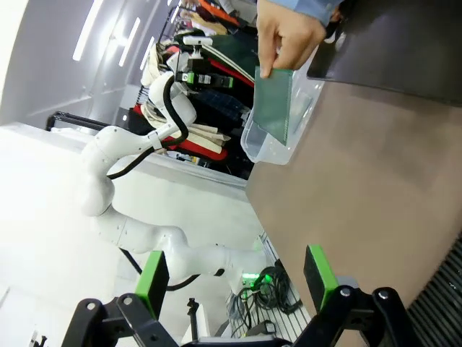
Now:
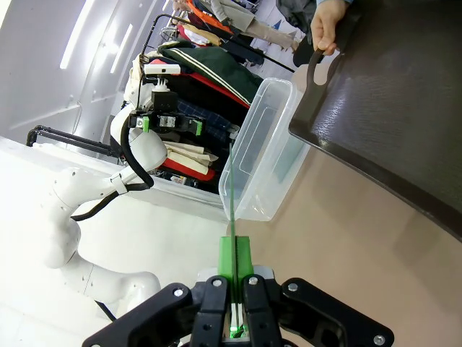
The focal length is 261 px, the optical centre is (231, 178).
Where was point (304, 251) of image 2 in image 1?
[317, 178]
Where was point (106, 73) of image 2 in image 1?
[115, 66]
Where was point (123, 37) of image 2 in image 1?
[130, 30]
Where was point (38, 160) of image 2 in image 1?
[58, 142]
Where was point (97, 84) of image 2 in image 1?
[107, 77]
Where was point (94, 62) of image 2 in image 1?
[105, 55]
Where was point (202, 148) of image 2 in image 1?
[216, 128]
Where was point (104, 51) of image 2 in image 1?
[114, 44]
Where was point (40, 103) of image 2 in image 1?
[55, 92]
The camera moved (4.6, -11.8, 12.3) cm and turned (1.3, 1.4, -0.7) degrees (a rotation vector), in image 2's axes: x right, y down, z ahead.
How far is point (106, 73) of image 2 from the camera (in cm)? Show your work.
Same point in image 1: (115, 66)
Lens distortion: too large to triangulate
Depth ≈ 418.6 cm
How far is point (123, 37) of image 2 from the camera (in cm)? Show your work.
Same point in image 1: (130, 30)
Lens distortion: too large to triangulate
Depth ≈ 423.9 cm
